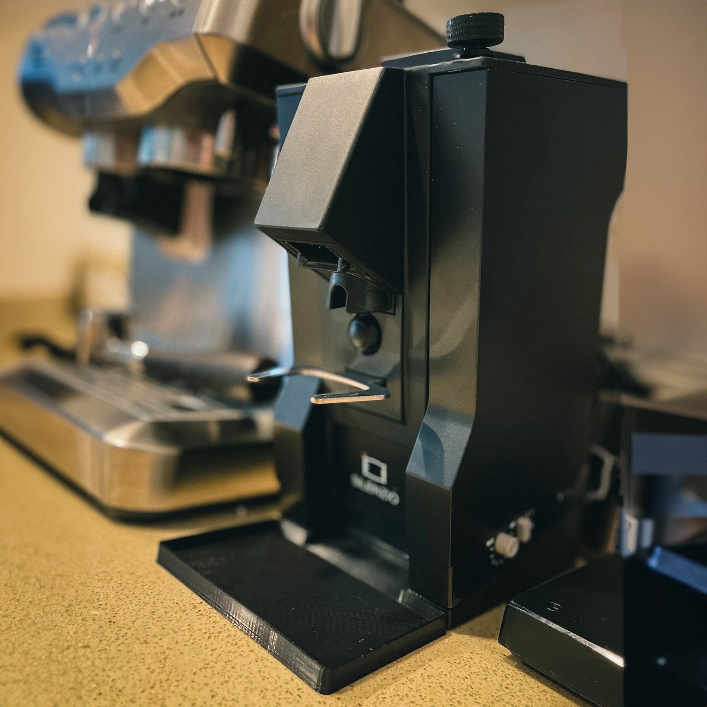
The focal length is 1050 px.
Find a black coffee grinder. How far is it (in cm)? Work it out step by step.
Pixel: (426, 350)
Edges: (337, 686), (500, 18)
Size in pixels = sqrt((500 - 337)^2 + (686 - 18)^2) = 688 px
True size: about 32.0 cm
Distance from the camera = focal length * true size / size in pixels = 1050 * 32.0 / 688 = 48.8 cm
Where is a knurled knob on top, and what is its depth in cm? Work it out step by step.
Pixel: (475, 30)
Edges: (447, 35), (503, 26)
Size in pixels = sqrt((503 - 447)^2 + (35 - 26)^2) = 57 px
True size: about 2.5 cm
Distance from the camera = focal length * true size / size in pixels = 1050 * 2.5 / 57 = 46.1 cm
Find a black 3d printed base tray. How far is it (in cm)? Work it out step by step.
Pixel: (297, 604)
Edges: (161, 543), (405, 653)
Size in pixels = sqrt((405 - 161)^2 + (653 - 543)^2) = 268 px
True size: about 12.6 cm
Distance from the camera = focal length * true size / size in pixels = 1050 * 12.6 / 268 = 49.4 cm
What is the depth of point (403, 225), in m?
0.480
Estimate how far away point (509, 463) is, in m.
0.499
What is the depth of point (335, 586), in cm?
51.4
